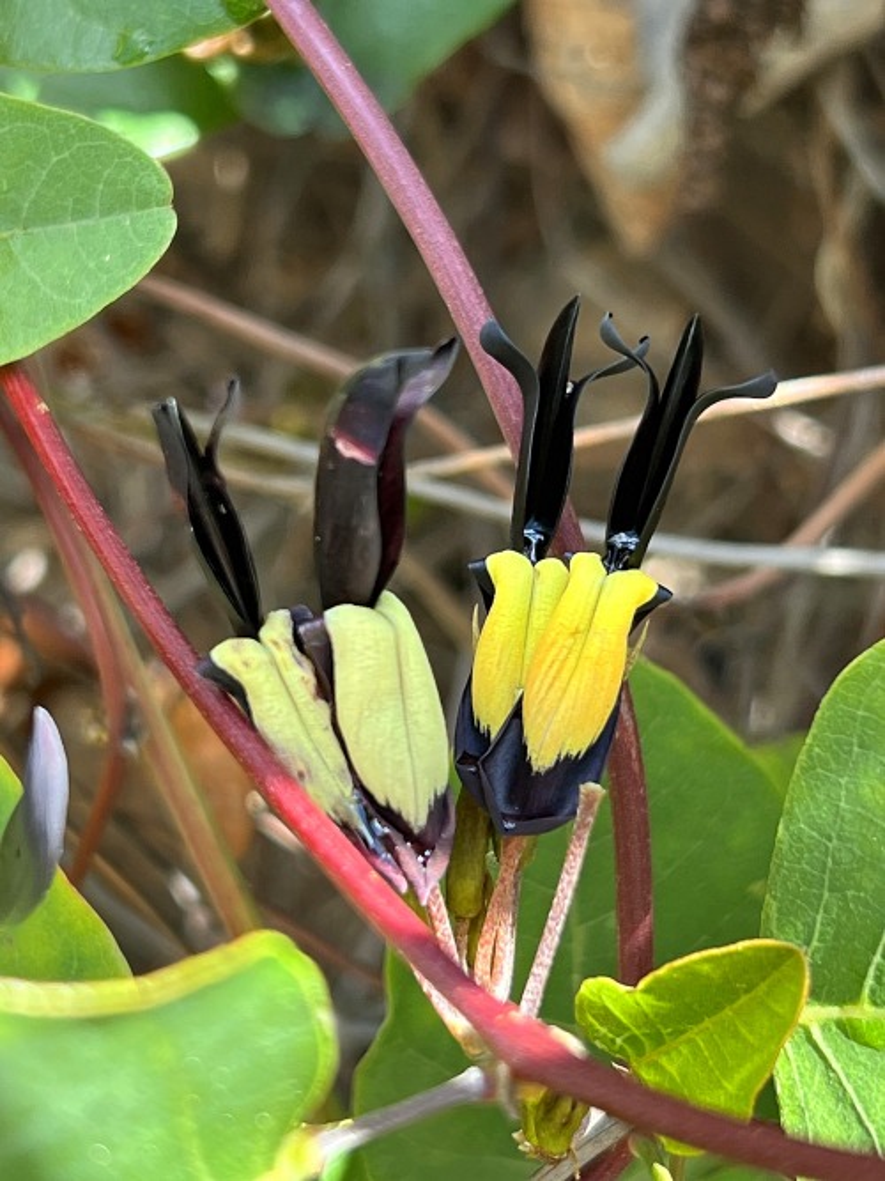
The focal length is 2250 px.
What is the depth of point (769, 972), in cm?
21.3
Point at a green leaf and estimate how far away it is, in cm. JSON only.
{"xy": [684, 845], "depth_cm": 27.5}
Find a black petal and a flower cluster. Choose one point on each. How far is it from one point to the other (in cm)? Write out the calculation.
Black petal: pixel (370, 471), depth ≈ 22.2 cm
Flower cluster: pixel (526, 597), depth ≈ 22.0 cm
Gap across the image ≈ 2.0 cm
Depth gap = 22.2 − 22.0 = 0.2 cm
Straight-line distance = √(gap across the image² + depth gap²) = √(2.0² + 0.2²) = 2.0 cm
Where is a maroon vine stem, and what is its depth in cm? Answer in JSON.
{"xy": [631, 847], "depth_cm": 23.7}
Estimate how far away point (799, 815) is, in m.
0.250
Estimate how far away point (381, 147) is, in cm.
25.4
